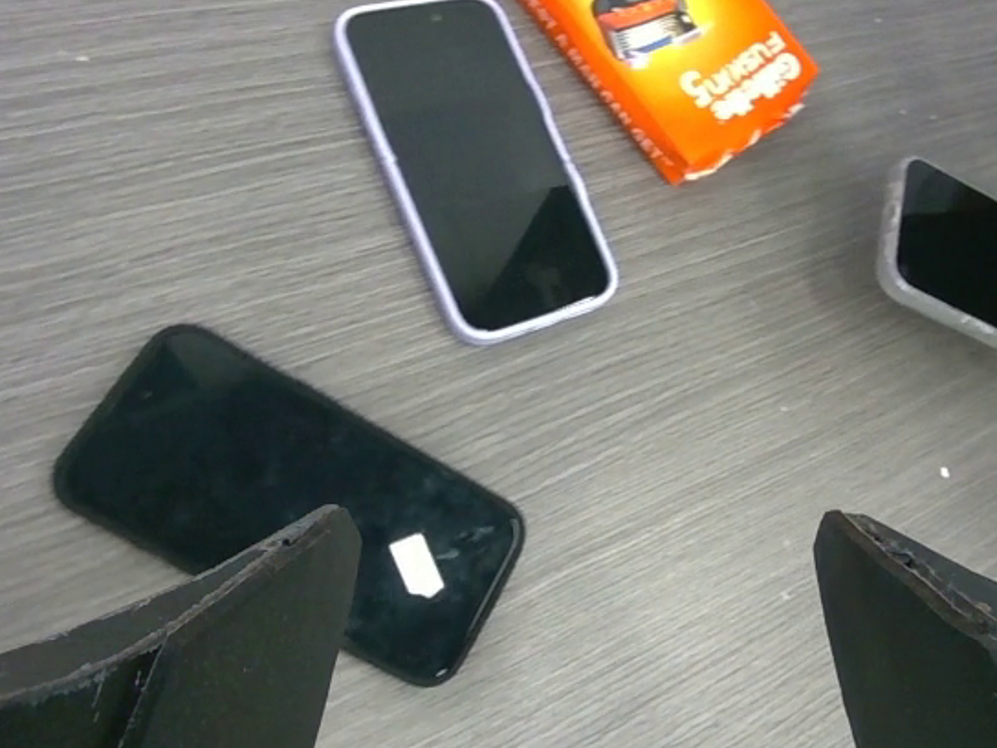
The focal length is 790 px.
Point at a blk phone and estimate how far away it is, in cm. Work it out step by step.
Pixel: (215, 450)
Opposite edges: (104, 400), (486, 613)
Size in pixels = sqrt((486 - 104)**2 + (613 - 400)**2) = 437 px
Actual size ~ 15.1 cm
Distance = focal length * actual size / size in pixels = 790 * 15.1 / 437 = 27.3 cm
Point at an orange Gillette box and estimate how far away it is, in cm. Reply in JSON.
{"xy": [684, 52], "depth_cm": 37.1}
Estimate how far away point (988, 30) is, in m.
0.484
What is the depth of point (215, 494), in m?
0.272
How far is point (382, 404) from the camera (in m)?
0.307
